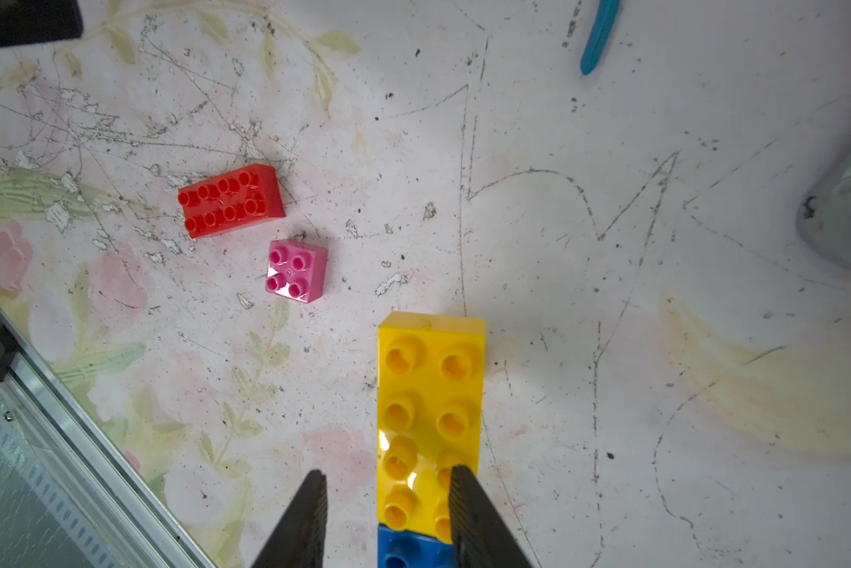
Suppose the pink square brick seen at (295, 280) gets nudged to the left in the picture; would it end up more centred? -> No
Counting objects from the left edge of the photo, would the yellow toy brick seen at (432, 350) be counted before the pink square brick seen at (295, 280)? -> No
Moving straight from the camera at a steady speed, which of the pink square brick seen at (295, 280) or the yellow toy brick seen at (432, 350) would be reached later? -> The pink square brick
